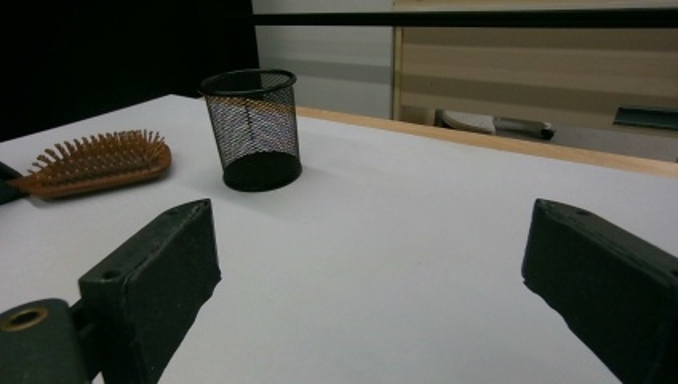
Q1. Pick the cup as your reference: is the hairbrush to the left or to the right in the frame?
A1. left

Q2. In the image, to move the cup to the hairbrush, is the direction down or up?
A2. down

Q3. Quick check: is the cup narrow enough for fingers that open to 2 inches? Yes or no?
A3. no

